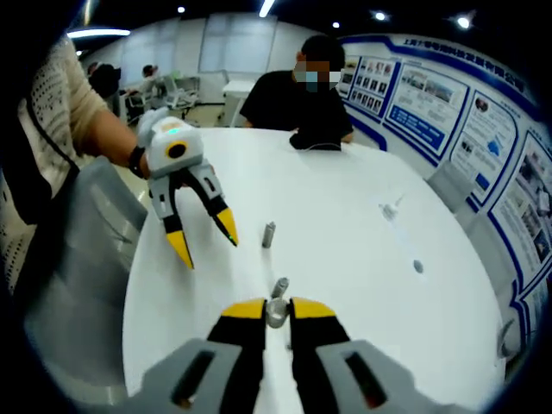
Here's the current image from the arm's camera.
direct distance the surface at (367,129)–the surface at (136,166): 314 cm
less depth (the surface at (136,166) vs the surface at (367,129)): the surface at (136,166)
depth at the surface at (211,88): 329 cm
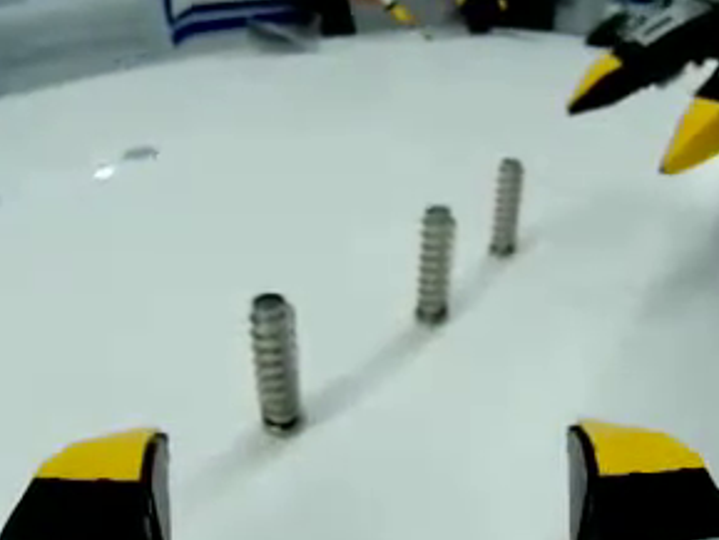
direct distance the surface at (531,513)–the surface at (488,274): 15 cm
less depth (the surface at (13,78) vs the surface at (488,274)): the surface at (488,274)
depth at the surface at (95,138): 52 cm
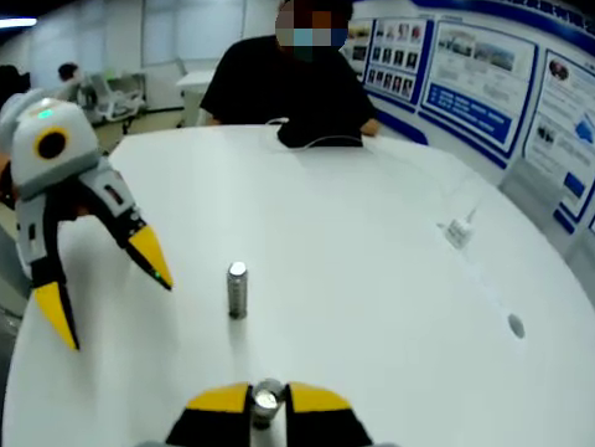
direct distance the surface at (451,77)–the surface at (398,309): 255 cm
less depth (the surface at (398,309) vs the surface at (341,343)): the surface at (341,343)
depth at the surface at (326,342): 20 cm
